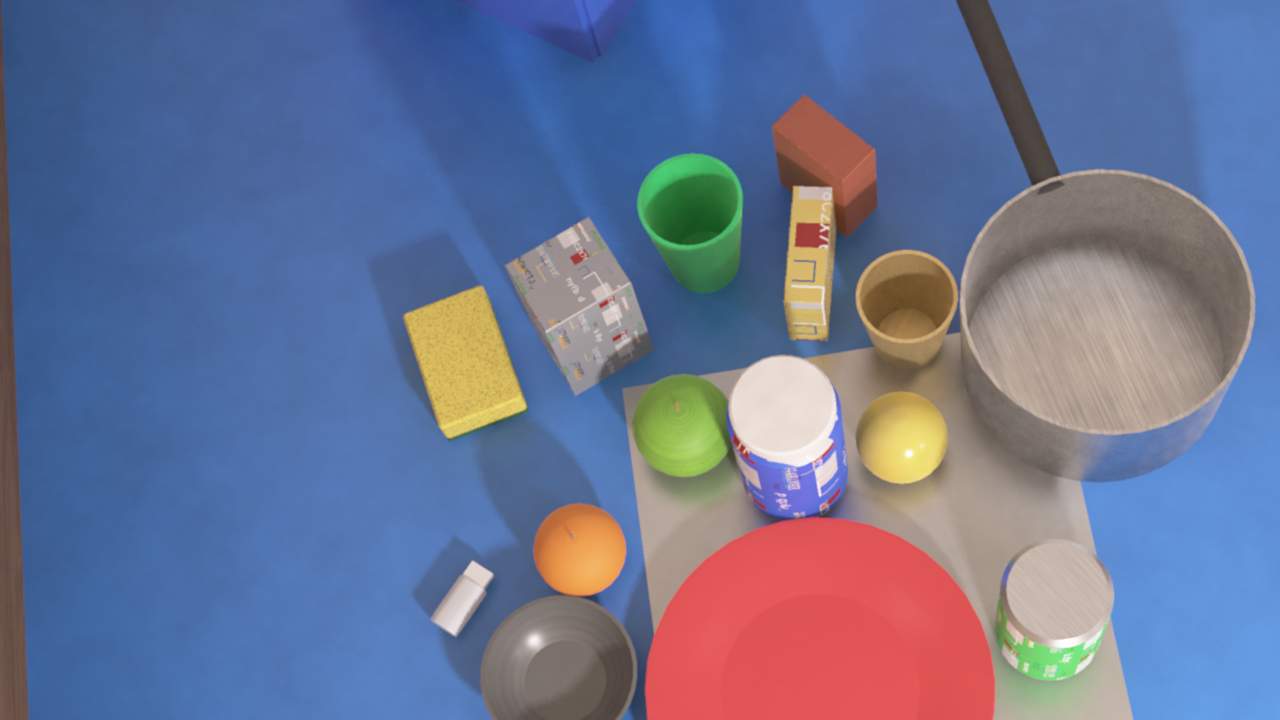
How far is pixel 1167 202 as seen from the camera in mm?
1398

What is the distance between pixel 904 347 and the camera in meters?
1.412

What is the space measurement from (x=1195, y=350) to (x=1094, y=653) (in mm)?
248

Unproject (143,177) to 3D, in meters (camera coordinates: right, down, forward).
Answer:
(-0.414, -0.152, 1.630)

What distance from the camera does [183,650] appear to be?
1.473m

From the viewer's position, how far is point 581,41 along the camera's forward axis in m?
1.586

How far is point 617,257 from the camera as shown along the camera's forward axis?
5.067 feet

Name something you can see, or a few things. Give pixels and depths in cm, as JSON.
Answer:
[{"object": "jar", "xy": [788, 437], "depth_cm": 130.8}, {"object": "plug", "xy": [462, 599], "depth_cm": 144.0}]

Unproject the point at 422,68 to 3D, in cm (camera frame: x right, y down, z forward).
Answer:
(-18.2, -24.4, 163.2)

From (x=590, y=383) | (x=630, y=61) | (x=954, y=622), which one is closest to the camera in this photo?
(x=954, y=622)

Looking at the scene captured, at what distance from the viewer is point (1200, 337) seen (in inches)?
57.17

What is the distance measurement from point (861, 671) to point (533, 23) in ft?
1.952

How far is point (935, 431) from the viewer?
139.9 cm

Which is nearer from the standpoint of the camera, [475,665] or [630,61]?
[475,665]

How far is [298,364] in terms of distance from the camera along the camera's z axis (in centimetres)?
154.8

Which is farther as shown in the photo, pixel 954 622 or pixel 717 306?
pixel 717 306

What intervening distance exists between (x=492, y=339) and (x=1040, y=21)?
1.674 feet

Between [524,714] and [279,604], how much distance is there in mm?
212
